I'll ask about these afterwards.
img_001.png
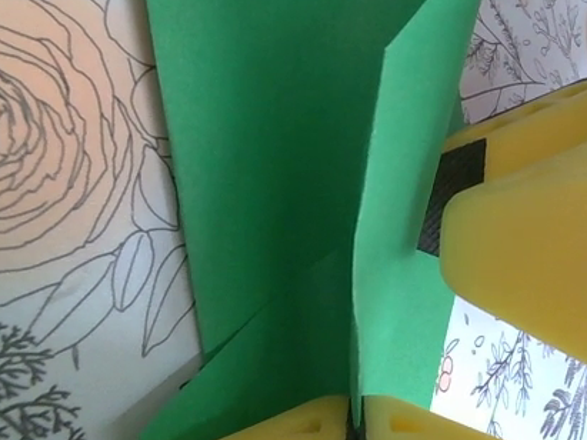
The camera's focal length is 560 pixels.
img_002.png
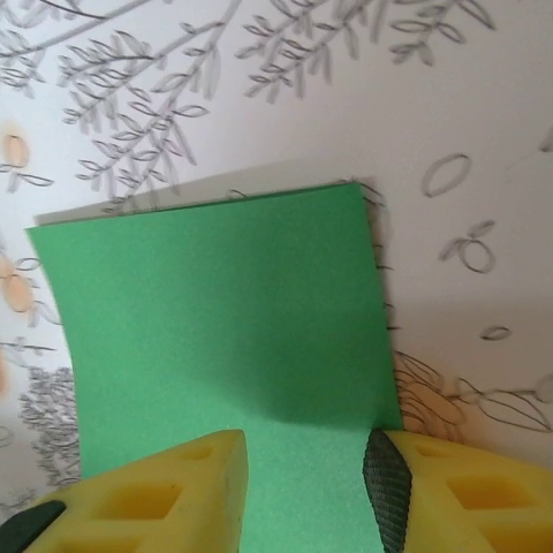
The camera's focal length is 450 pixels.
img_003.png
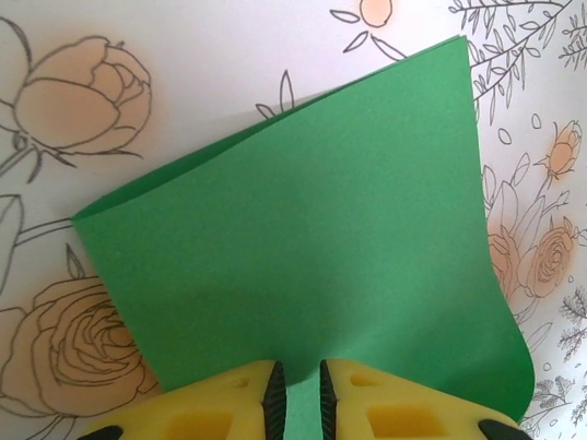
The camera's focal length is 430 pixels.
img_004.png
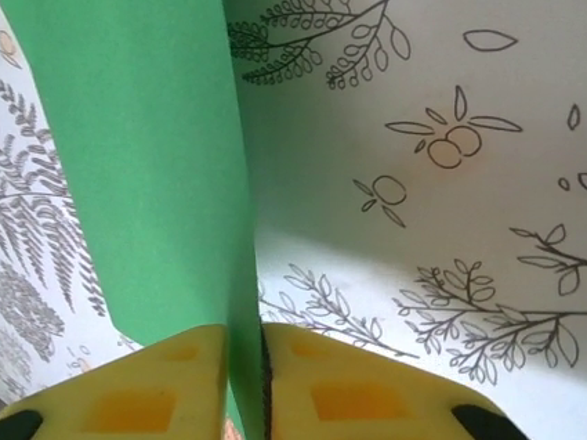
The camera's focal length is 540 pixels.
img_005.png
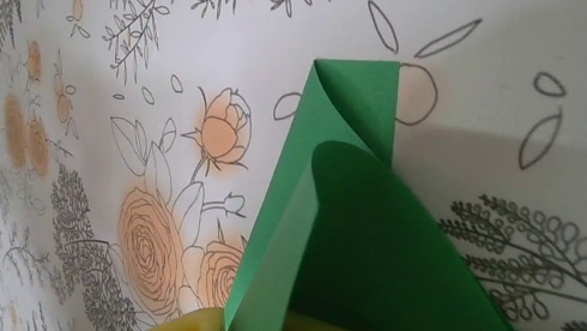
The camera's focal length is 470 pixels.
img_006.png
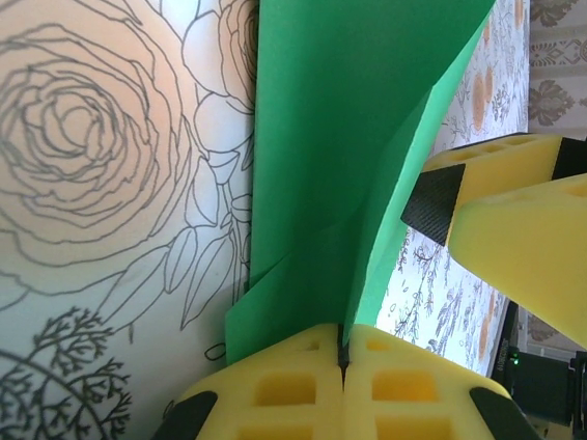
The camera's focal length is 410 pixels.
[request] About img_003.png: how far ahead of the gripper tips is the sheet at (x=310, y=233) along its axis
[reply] 10 millimetres
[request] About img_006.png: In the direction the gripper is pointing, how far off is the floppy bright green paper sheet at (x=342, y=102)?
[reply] 21 millimetres
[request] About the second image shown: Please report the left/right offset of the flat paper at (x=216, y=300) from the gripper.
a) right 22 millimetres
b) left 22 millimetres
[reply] b
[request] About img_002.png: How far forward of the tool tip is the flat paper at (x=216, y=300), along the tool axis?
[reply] 17 millimetres
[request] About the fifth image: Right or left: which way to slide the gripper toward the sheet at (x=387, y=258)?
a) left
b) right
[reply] b
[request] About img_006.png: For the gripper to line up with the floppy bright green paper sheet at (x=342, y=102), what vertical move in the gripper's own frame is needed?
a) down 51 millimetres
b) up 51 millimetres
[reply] b
